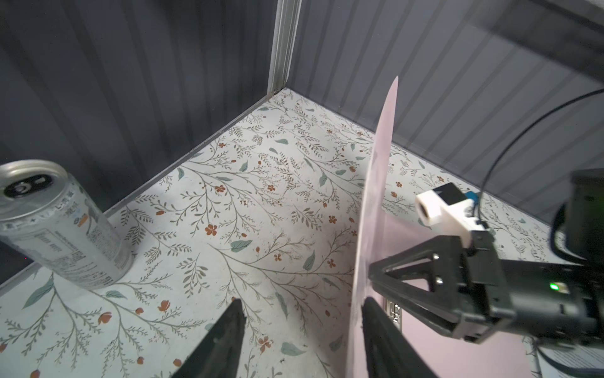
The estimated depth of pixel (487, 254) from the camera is 7 in.
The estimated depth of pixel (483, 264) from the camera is 7 in.
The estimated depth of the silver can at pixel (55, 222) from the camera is 6 in.
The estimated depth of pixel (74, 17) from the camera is 9 in.
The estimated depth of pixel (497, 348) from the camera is 13 in.
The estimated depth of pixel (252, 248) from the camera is 13 in.
